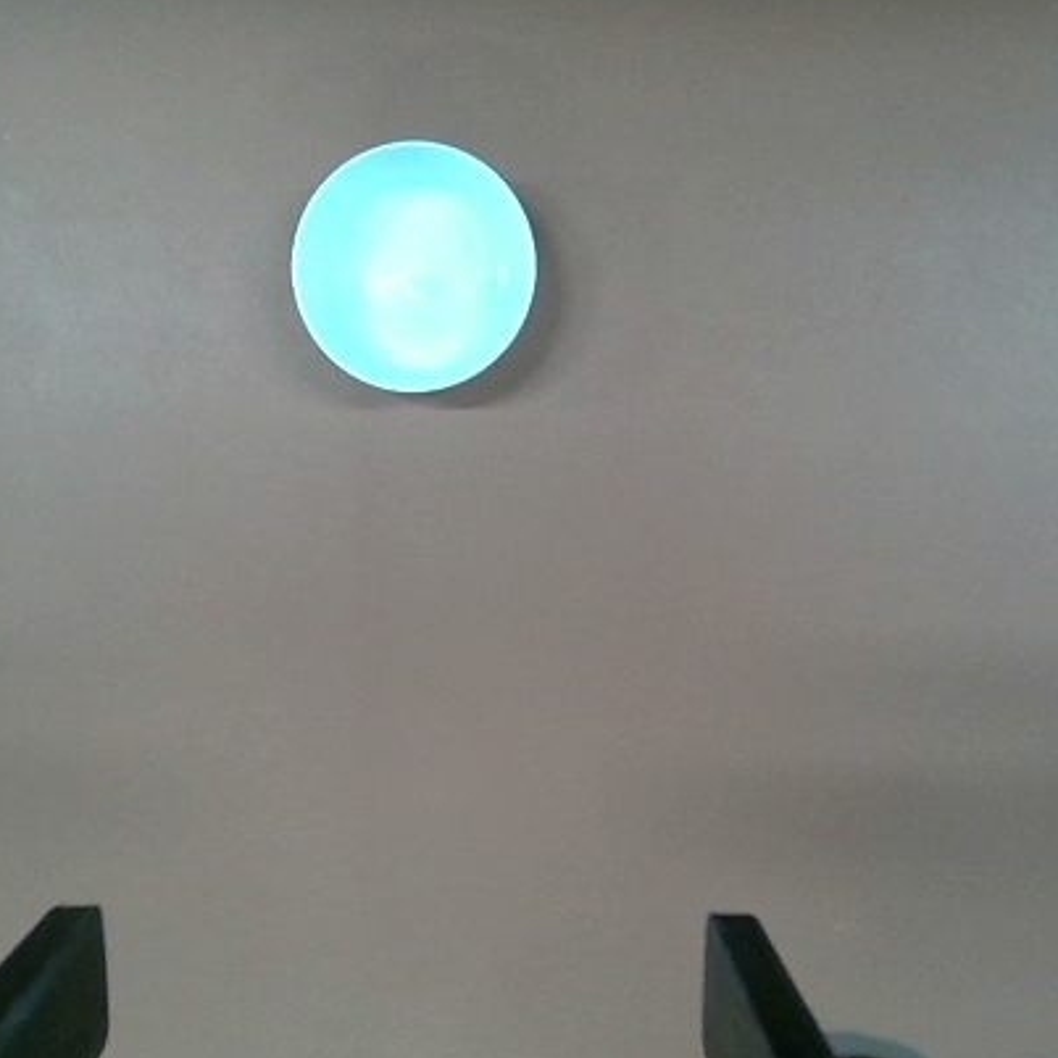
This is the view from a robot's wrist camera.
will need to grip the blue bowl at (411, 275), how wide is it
12 centimeters, roughly.
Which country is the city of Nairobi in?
Nairobi is in Kenya.
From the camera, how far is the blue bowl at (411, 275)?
The blue bowl at (411, 275) sits about 53 centimeters away.
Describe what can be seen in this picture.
A bright turquoise bowl sits on a plain grey-brown surface, with two dark gripper fingers at the bottom and a bit of a greyish curved object at the lower right.
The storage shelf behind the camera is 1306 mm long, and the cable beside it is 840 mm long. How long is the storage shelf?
The storage shelf is 1306 mm long.
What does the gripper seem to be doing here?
Probably getting ready to pick something up.
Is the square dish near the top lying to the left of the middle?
Yes, but it's round, not square.
